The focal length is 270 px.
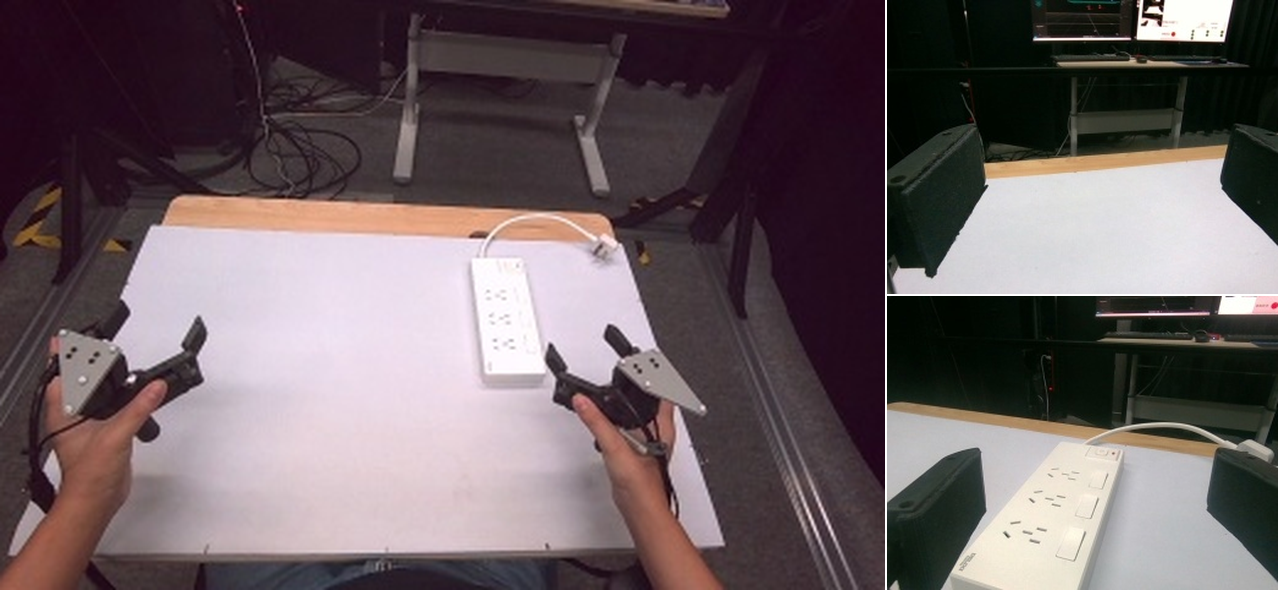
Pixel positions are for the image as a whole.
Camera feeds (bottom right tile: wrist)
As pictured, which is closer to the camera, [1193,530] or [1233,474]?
[1233,474]

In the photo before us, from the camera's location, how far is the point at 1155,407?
5.869ft

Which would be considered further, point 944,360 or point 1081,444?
point 944,360

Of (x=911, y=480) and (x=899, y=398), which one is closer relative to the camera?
(x=911, y=480)

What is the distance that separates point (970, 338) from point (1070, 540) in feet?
4.43

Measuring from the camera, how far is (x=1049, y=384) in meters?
2.15

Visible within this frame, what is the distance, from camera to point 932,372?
52.23 inches

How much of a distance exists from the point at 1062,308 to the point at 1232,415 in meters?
1.43

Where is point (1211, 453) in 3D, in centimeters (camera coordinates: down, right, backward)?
(1.6, 19.2, -40.7)

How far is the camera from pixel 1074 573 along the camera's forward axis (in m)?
0.17

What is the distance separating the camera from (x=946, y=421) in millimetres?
478

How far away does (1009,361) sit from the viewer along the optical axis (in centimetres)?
160.0

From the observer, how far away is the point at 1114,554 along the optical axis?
0.718 feet

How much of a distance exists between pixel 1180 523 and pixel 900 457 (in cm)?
36.2

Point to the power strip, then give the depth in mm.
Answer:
(1050, 519), 218 mm

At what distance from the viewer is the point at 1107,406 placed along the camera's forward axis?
2.07 m

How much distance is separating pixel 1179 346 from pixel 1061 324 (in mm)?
1314

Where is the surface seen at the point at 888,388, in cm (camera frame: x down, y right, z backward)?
(-24.4, -87.0, -113.7)
